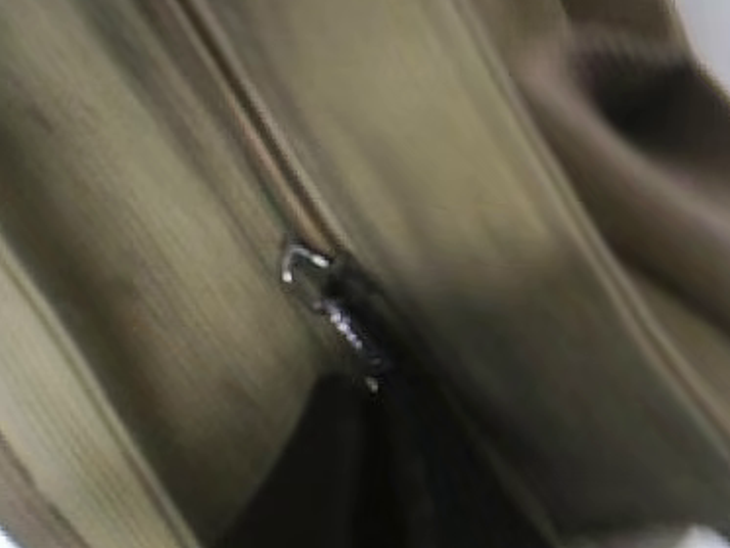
Guess how far point column 298, row 521 is from the lens. -> About 86 mm
Point column 703, row 34 or point column 310, row 523: which one is farther away from the camera? -> Point column 703, row 34
Along the viewing direction, how far away is point column 456, row 392? -> About 128 mm
Quick check: how far is point column 456, row 392 from point column 310, row 523? -> About 46 mm
Between point column 703, row 34 and point column 298, row 521, how far is it? -> About 224 mm
